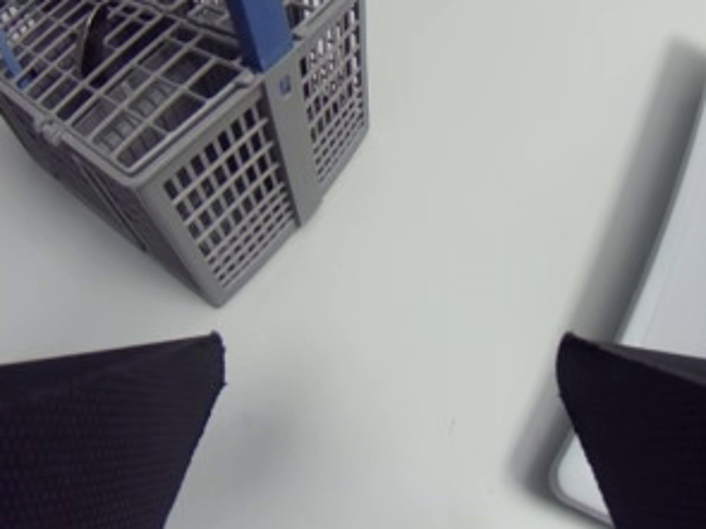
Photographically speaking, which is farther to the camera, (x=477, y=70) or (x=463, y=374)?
(x=477, y=70)

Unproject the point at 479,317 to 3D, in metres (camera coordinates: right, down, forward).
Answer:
(0.064, 0.027, 0.270)

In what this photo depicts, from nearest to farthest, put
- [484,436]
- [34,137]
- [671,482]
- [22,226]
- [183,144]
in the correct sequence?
[671,482] < [183,144] < [484,436] < [34,137] < [22,226]

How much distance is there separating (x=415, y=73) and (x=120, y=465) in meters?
0.334

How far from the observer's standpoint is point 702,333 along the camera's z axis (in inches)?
9.83

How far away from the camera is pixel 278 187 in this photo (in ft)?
0.843

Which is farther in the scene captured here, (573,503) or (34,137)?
(34,137)

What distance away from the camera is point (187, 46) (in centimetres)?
20.2

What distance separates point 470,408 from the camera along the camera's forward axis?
0.817 ft

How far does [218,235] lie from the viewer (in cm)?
24.0

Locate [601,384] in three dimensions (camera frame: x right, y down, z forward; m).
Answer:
(0.041, 0.021, 0.084)

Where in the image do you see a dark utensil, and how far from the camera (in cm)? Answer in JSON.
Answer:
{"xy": [96, 39], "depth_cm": 20.9}

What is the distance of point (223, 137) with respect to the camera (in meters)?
0.205

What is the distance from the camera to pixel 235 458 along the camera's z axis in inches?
9.70

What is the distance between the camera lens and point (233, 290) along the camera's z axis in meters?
0.278

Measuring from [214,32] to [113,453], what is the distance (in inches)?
7.34

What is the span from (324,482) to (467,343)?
0.097m

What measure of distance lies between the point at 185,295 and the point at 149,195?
112 millimetres
